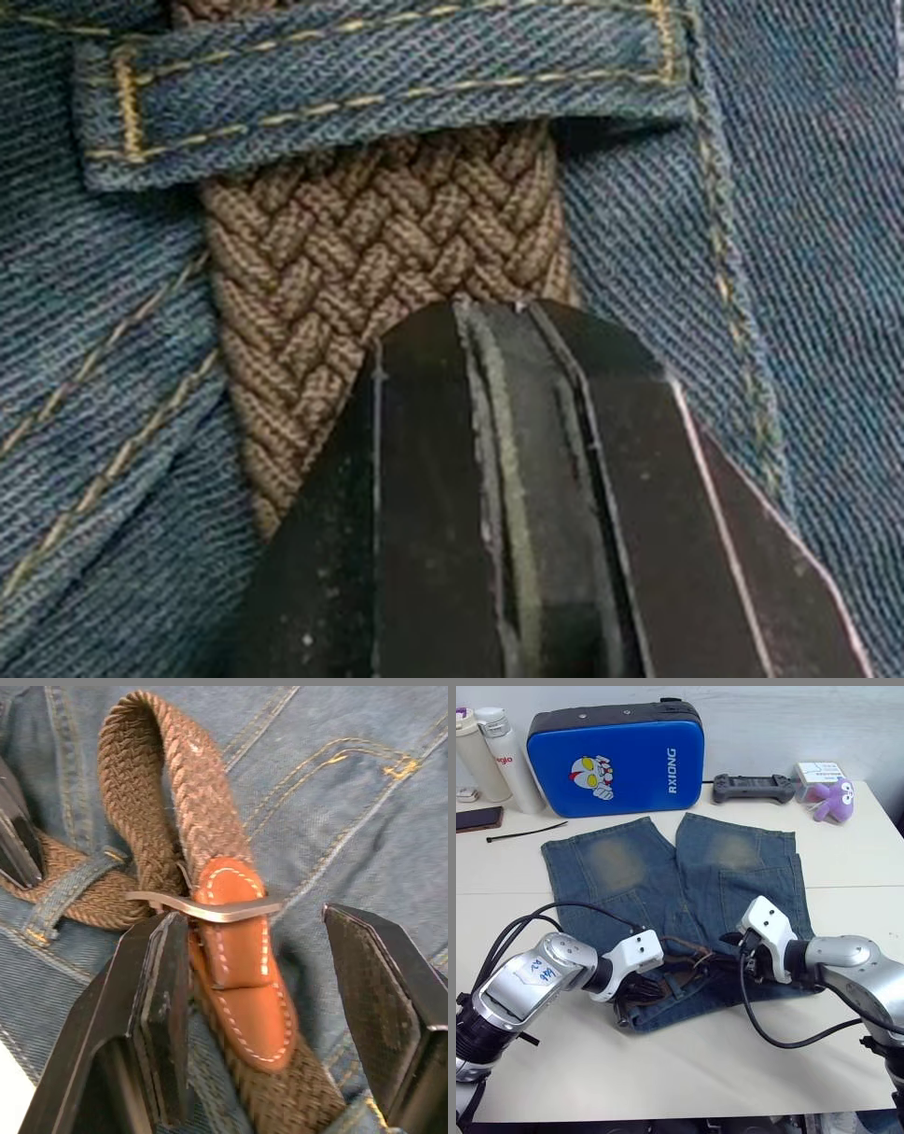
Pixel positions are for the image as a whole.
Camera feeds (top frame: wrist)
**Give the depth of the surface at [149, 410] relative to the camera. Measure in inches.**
Estimated at 3.6 in.

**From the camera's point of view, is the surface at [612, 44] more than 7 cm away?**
yes

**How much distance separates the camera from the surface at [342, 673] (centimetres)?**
The camera is 5.9 cm from the surface at [342, 673].

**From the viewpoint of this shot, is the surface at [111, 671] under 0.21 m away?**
yes

